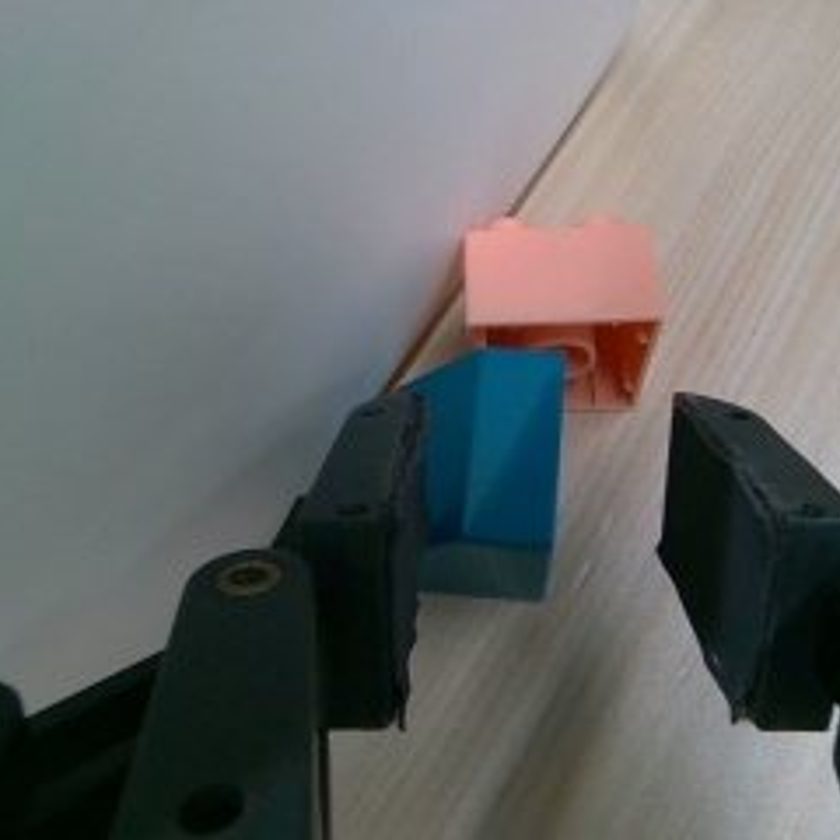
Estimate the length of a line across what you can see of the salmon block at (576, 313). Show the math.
True span ≈ 3.2 cm
Endpoints: (467, 313), (663, 313)
Span in the image = 663 - 467 = 196 px
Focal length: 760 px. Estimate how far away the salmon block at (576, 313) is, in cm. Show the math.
Depth = focal length · true span / span in the image = 760 · 3.2 / 196 = 12.4 cm
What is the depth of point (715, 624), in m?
0.09
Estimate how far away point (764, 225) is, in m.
0.17
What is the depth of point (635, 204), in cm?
17.2
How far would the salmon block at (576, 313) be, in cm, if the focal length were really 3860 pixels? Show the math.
Depth = focal length · true span / span in the image = 3860 · 3.2 / 196 = 63.0 cm
